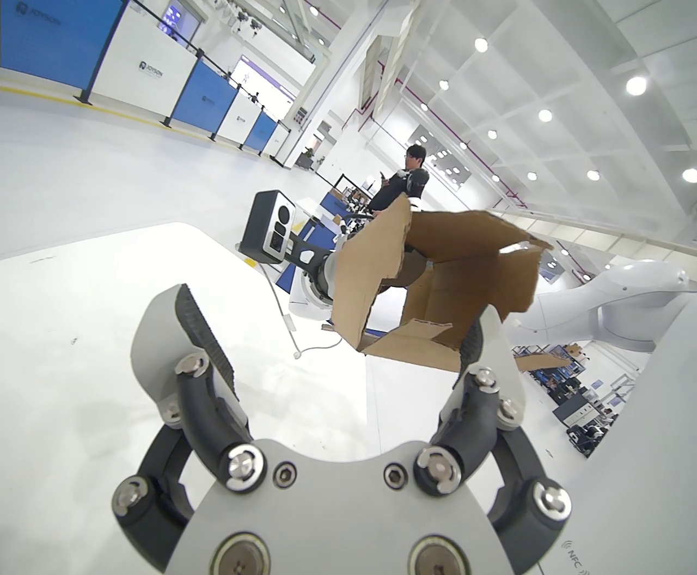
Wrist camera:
How far is the spot at x=173, y=492 from where the picture was taken, in metres?
0.07 m.
Compare the spot at x=93, y=62 with the spot at x=364, y=149: which one is closer to the camera?
The spot at x=93, y=62.
What is the distance between the camera and the spot at x=271, y=263, in metres?
0.26 m.
Which lies at a shorter distance from the camera: the spot at x=72, y=171 or the spot at x=512, y=461?
The spot at x=512, y=461.
If I'm looking through this camera, how far away is the spot at x=507, y=203, in metres?
6.45 m.
Distance from the spot at x=512, y=461 to the spot at x=271, y=263, in metres?
0.24 m.
How far from the spot at x=72, y=171 is the spot at x=364, y=149, in metres?
6.15 m.
